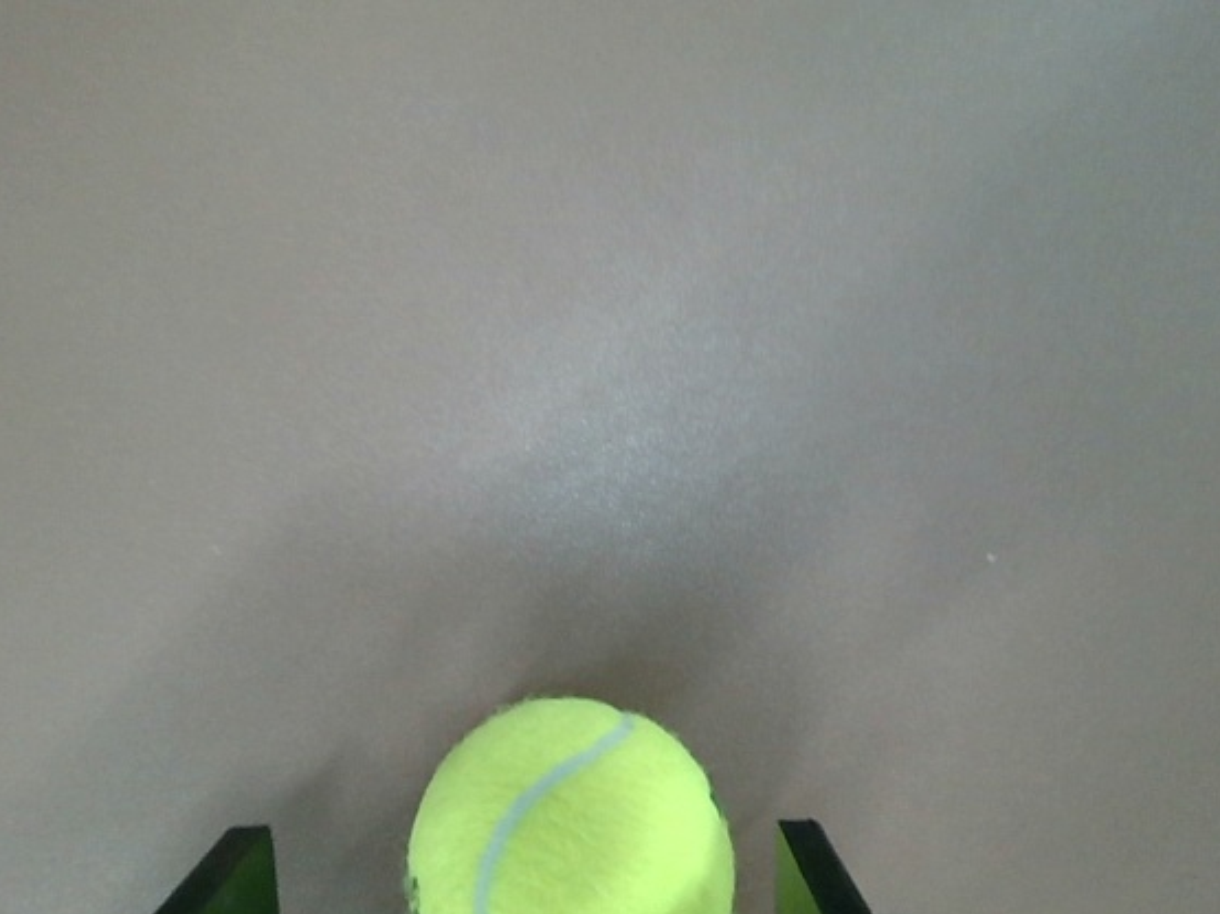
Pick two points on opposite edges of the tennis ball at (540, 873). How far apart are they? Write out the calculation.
True size ≈ 6.7 cm
Endpoints: (407, 873), (735, 873)
Apparent size = 735 − 407 = 328 px
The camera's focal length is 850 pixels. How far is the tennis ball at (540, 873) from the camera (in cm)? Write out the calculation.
Distance from the camera = focal length × true size / apparent size = 850 × 6.7 / 328 = 17.4 cm
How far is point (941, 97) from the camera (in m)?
0.226
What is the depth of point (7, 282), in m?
0.214
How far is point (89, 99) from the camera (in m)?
0.216
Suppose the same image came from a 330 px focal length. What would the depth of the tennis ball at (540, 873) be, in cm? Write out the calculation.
Distance from the camera = focal length × true size / apparent size = 330 × 6.7 / 328 = 6.7 cm
